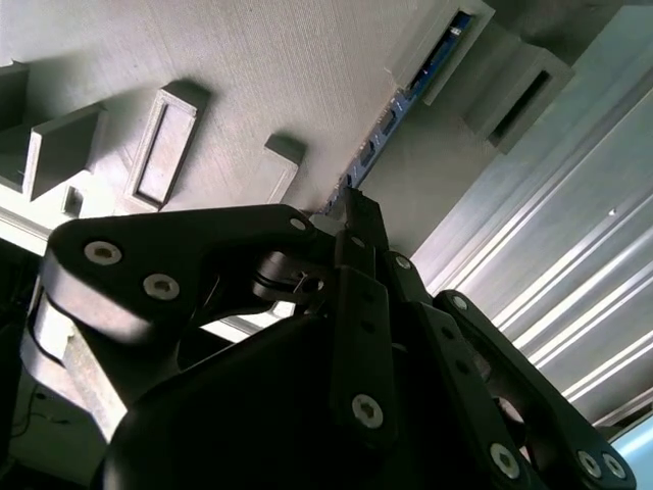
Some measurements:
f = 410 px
How much further from the camera does pixel 133,149 appear to be than pixel 143,235? I need it in centimeters.
=> Approximately 10.2 centimeters
If I'm looking through this camera, how far away is pixel 576,343? I need it in centimeters.
=> Approximately 23.8 centimeters
Distance of pixel 306,266 relative to pixel 143,235? I need it in centimeters.
=> Approximately 4.4 centimeters
How far is pixel 130,162 to pixel 133,149? I need it in centimeters.
=> Approximately 0.7 centimeters
Depth to pixel 130,162, please. I need it in centimeters.
=> Approximately 19.1 centimeters
